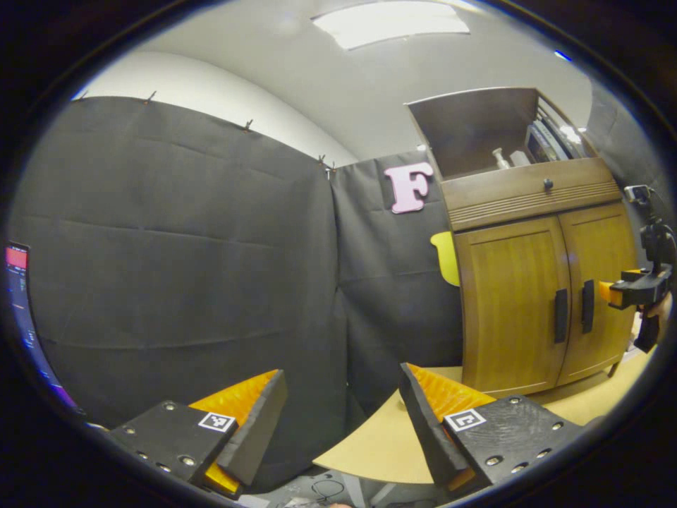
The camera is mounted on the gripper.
Question: At what distance from the camera does point (429, 395) appear?
A: 0.277 m
B: 0.160 m
C: 0.092 m
D: 0.482 m
Answer: C

Question: At what distance from the camera does point (230, 401) appear?
A: 0.083 m
B: 0.051 m
C: 0.031 m
Answer: A

Question: At what distance from the camera does point (430, 390) appear?
A: 0.163 m
B: 0.096 m
C: 0.057 m
Answer: B

Question: At what distance from the camera does point (433, 408) appear?
A: 0.046 m
B: 0.027 m
C: 0.136 m
D: 0.079 m
Answer: D

